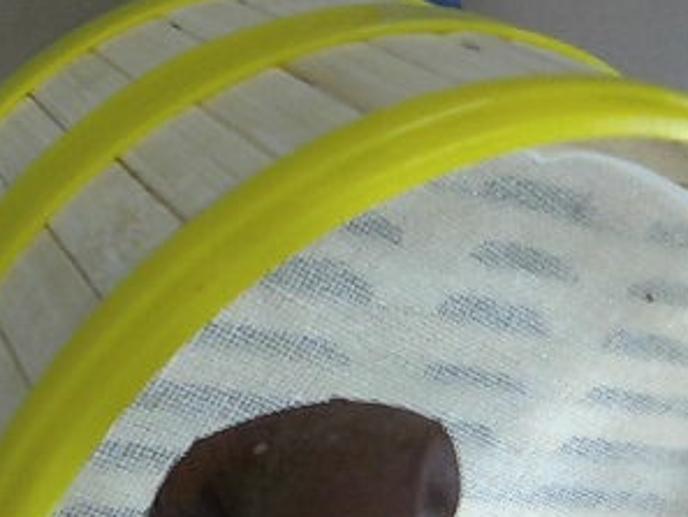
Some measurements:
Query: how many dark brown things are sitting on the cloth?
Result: just one
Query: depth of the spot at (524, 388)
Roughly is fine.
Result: 0.25 meters
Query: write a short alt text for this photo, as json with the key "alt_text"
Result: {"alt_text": "close-up of a round slatted container with bright trim and a pale cloth lining, with something dark and rounded inside"}
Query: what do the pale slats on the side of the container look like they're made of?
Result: they look like they're made of wood or bamboo.
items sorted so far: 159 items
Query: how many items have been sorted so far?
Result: 159 items have been sorted so far.
